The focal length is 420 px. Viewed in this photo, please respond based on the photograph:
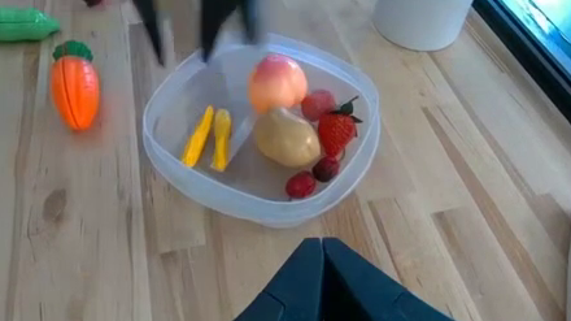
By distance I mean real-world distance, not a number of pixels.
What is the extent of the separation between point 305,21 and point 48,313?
0.401 metres

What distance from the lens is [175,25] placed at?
480mm

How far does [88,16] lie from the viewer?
1.564 feet

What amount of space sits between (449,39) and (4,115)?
0.470 metres

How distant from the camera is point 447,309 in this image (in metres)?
0.301

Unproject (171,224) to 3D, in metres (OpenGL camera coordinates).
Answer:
(-0.088, -0.050, -0.324)

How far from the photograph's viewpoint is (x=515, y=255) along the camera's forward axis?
0.335 meters

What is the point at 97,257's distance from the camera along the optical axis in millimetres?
302

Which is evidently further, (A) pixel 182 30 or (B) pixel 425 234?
(A) pixel 182 30

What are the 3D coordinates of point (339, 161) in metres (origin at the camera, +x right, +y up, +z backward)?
(0.046, -0.002, -0.357)

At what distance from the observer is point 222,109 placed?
0.390m

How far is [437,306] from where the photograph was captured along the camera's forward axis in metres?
0.303

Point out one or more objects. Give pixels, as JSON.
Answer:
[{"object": "tupperware", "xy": [248, 186]}]

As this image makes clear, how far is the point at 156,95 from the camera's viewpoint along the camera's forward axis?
363 mm

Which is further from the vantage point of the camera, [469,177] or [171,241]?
[469,177]

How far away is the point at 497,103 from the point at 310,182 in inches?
9.52

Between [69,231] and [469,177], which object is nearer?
[69,231]

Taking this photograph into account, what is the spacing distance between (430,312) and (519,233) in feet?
1.093
